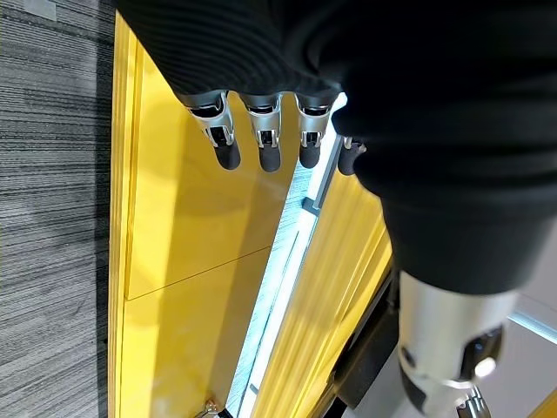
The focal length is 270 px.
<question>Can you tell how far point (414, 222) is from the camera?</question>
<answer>60 mm.</answer>
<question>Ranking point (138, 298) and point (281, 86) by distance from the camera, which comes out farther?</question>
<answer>Point (138, 298).</answer>
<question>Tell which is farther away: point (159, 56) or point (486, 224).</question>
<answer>Point (159, 56).</answer>
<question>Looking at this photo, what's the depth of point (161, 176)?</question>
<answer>429 mm.</answer>
